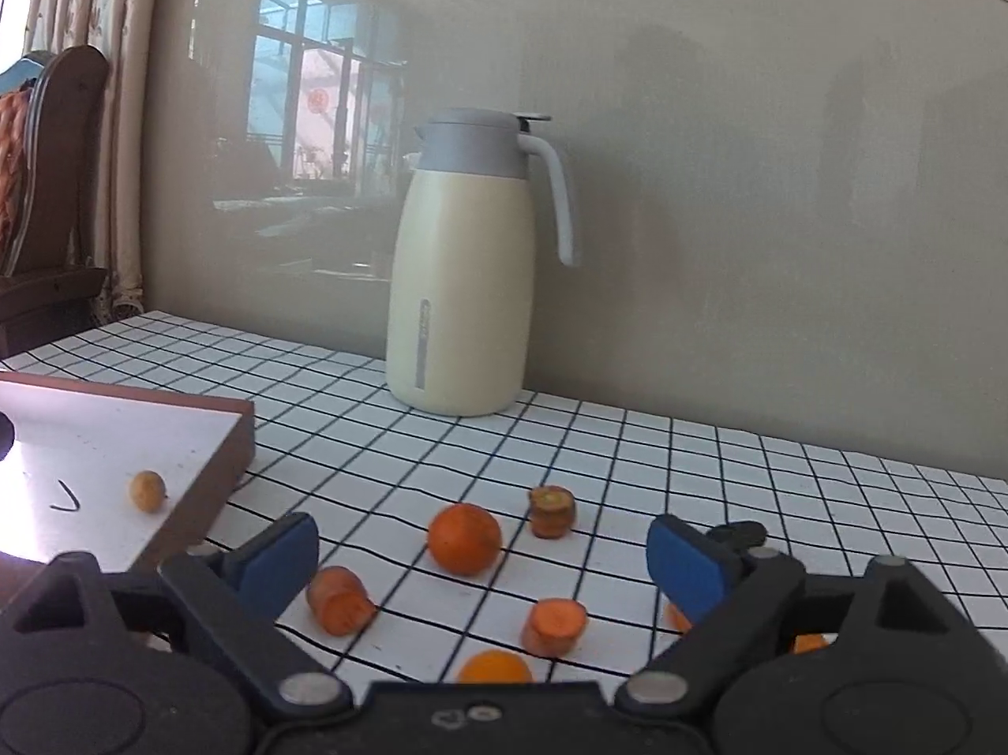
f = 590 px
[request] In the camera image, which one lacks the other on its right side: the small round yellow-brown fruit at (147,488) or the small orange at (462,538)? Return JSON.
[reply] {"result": "the small orange"}
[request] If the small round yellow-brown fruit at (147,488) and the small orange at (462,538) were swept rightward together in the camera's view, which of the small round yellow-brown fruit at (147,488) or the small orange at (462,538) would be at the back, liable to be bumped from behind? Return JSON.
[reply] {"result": "the small round yellow-brown fruit"}
